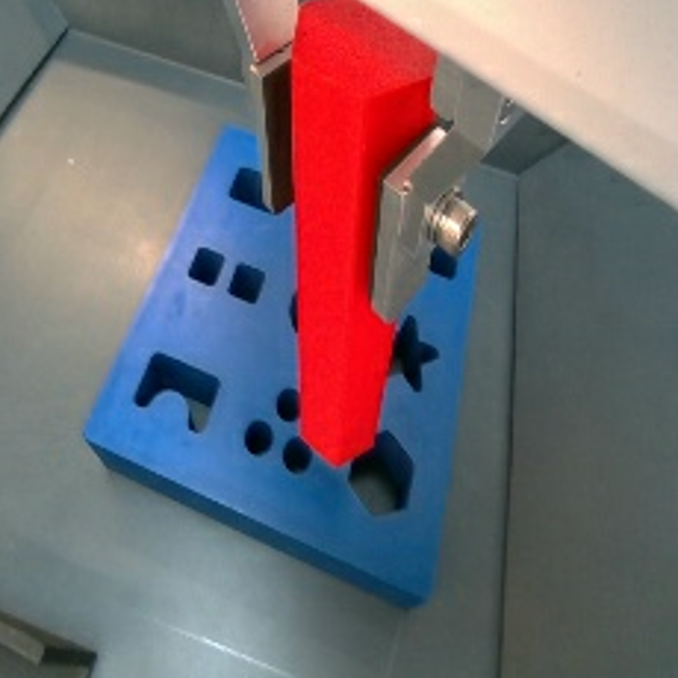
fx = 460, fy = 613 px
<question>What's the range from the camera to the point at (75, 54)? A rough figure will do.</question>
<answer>48 cm</answer>
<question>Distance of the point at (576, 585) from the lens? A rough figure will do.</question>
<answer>29 cm</answer>
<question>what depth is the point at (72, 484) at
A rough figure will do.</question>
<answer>32 cm</answer>
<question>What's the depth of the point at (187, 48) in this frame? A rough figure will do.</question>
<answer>48 cm</answer>
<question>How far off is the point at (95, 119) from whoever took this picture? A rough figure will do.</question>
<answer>45 cm</answer>
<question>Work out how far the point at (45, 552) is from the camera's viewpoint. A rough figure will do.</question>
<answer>30 cm</answer>
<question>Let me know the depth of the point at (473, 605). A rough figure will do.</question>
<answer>32 cm</answer>
